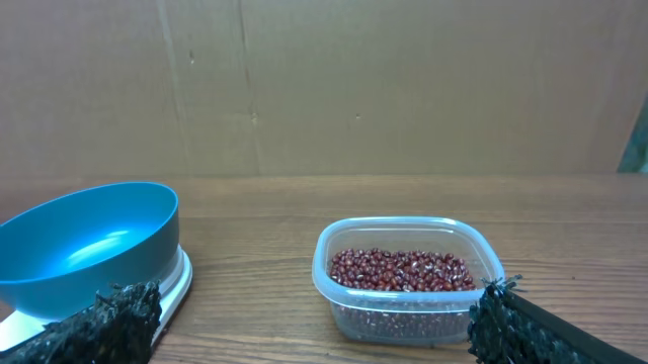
The gripper needs to line up with the white scale seen at 21,327; what side-to-side move does that take?
Answer:
11.0 inches left.
The gripper needs to line up with the blue bowl seen at 93,241; what side-to-side move does that take?
Answer:
10.3 inches left.
how far do I still have to push forward to be even with the white scale seen at 21,327
Answer:
5.7 inches.
By how much should the gripper move forward to bring its tips level with the blue bowl seen at 93,241?
Answer:
9.3 inches.
